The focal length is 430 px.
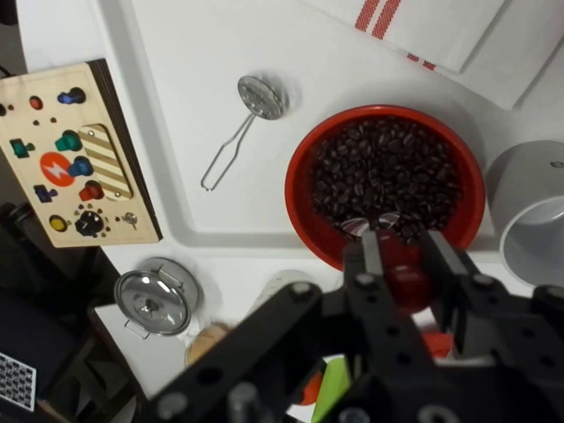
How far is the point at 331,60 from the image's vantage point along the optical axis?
36.4 cm

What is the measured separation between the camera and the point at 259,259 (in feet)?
1.63

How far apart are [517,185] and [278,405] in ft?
0.89

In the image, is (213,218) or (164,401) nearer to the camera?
(164,401)

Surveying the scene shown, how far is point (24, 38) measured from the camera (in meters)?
0.44

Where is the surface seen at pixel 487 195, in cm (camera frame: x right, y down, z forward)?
(17.9, -1.4, 36.3)

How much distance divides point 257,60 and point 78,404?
130.6 cm

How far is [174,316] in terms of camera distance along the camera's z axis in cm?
53.2

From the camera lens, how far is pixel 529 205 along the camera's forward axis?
274 mm

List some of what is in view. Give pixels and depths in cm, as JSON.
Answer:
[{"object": "red bowl", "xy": [299, 200], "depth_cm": 38.9}]

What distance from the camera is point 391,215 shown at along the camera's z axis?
39.1cm

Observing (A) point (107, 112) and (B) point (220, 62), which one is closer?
(B) point (220, 62)

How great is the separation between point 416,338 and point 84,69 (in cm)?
41.4

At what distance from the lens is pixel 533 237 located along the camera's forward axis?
349mm

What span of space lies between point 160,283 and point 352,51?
13.21 inches

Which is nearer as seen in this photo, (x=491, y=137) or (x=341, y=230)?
(x=491, y=137)

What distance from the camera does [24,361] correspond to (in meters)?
1.19

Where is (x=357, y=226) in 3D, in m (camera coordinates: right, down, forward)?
(0.072, 0.014, 0.408)
